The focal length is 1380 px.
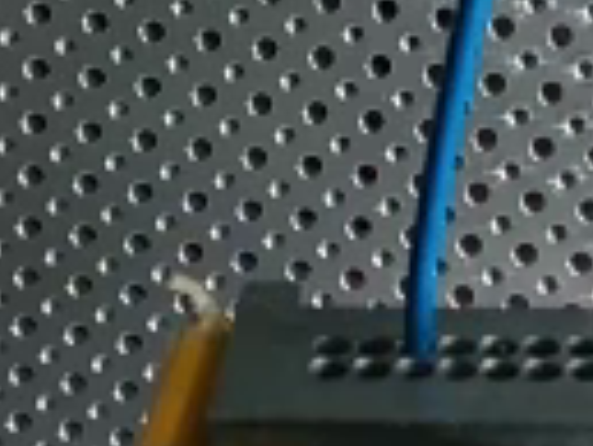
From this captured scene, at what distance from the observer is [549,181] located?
0.476m

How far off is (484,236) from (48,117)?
0.161 meters

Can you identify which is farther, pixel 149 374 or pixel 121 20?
pixel 149 374

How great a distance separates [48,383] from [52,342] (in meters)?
0.017

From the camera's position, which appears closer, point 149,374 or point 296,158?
point 296,158

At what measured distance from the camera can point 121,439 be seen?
54.7cm

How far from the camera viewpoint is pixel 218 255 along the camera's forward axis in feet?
1.669

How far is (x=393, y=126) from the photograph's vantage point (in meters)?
0.480

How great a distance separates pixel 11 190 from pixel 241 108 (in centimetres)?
9.2

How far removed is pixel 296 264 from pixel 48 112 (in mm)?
103

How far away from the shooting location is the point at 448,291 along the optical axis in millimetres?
498

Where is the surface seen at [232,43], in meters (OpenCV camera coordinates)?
(-0.022, -0.062, 0.480)

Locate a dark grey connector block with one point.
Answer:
[452,383]

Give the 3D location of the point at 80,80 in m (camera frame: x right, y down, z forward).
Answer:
(-0.075, -0.050, 0.496)

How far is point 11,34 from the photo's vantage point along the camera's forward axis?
0.497 metres

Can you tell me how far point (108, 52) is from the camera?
490mm

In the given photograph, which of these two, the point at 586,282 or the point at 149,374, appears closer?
the point at 586,282

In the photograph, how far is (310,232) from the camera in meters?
0.499
